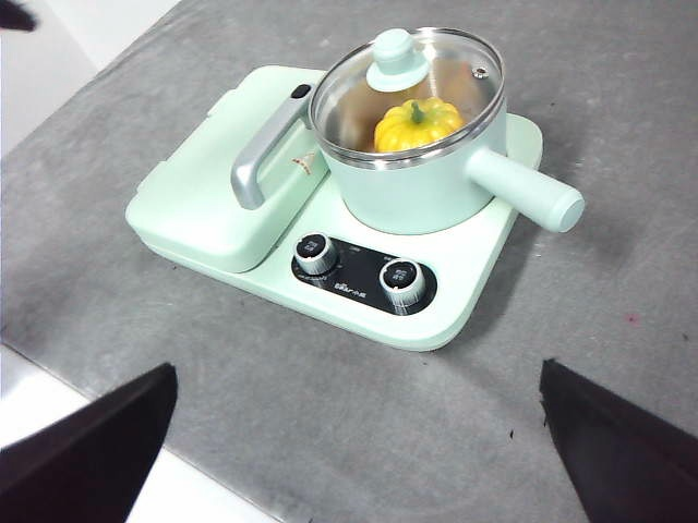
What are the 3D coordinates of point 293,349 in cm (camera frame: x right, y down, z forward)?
(-5.8, 8.2, 44.8)

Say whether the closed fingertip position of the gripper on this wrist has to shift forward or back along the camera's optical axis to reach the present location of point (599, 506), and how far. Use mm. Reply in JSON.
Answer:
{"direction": "back", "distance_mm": 26}

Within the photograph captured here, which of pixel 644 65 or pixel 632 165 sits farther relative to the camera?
pixel 644 65

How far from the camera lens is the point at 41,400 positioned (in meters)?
0.490

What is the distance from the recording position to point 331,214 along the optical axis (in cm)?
45.9

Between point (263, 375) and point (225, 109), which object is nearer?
point (263, 375)

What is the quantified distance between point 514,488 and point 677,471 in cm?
29.5

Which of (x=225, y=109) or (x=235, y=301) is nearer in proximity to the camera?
(x=235, y=301)

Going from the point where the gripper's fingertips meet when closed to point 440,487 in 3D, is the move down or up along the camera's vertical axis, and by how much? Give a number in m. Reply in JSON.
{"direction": "down", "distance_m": 0.131}

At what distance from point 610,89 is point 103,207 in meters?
0.631

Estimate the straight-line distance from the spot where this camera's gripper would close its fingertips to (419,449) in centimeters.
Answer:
27.3

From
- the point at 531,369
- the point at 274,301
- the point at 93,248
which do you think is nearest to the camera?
the point at 531,369

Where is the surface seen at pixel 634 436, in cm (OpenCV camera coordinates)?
(4.8, 3.0, 8.5)

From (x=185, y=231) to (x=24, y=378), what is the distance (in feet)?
0.823

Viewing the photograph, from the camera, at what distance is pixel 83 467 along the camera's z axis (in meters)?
0.088

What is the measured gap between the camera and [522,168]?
0.347 m

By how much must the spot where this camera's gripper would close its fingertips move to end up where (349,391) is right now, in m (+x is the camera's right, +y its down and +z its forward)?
(-0.008, 0.080, 0.286)

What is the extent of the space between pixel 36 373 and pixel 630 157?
636 mm

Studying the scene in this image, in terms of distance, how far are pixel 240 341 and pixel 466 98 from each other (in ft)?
0.973

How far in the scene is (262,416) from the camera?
1.368 feet

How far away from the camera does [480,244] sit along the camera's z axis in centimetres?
39.6

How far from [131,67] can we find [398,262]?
0.744 m

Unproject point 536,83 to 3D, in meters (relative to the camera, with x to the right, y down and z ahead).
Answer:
(0.206, -0.205, 0.572)

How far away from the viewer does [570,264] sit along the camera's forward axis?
42.5 cm

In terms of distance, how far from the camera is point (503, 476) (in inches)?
13.50

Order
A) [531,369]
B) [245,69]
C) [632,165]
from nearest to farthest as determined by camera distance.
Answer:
[531,369] < [632,165] < [245,69]

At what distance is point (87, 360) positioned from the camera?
0.505 meters
